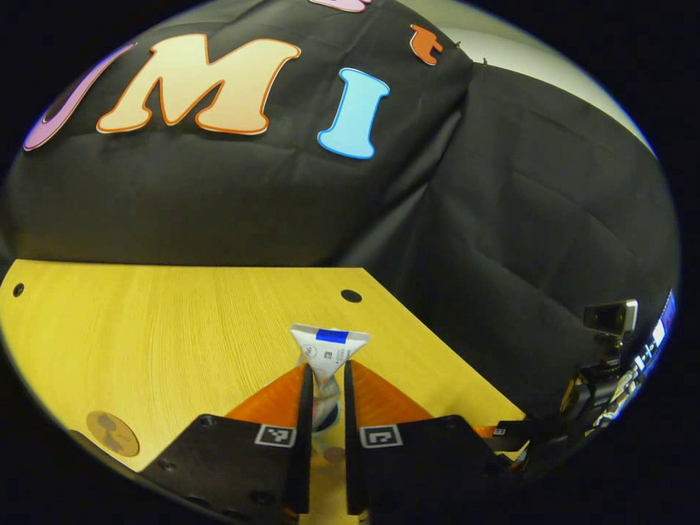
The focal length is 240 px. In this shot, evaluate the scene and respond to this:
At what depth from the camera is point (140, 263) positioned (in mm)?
351

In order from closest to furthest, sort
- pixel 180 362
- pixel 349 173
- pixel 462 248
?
pixel 180 362
pixel 349 173
pixel 462 248

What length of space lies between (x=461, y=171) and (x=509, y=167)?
14.8cm

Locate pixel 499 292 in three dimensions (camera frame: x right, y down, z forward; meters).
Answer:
(0.413, 0.091, 0.547)

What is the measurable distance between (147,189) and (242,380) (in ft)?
1.35

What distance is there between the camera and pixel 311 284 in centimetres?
55.7

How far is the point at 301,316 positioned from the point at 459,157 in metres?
0.64

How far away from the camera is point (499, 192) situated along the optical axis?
0.52 meters

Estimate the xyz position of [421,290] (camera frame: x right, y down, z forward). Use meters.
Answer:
(0.229, 0.100, 0.713)

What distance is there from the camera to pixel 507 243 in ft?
1.72

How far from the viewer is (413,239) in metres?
0.70

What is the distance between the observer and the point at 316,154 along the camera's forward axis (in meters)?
0.46

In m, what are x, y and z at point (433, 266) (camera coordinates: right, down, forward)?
(0.254, 0.013, 0.678)

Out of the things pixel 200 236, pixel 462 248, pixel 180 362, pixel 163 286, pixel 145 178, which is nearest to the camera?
pixel 180 362

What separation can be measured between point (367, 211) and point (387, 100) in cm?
34.9

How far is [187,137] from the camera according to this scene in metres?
0.29

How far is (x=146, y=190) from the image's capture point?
0.953 ft

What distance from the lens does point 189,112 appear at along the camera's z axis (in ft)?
0.84

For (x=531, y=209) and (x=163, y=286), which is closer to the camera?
(x=163, y=286)

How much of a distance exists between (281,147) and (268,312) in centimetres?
37.8

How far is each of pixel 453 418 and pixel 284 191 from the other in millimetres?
502

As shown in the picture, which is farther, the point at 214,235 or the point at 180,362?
the point at 214,235
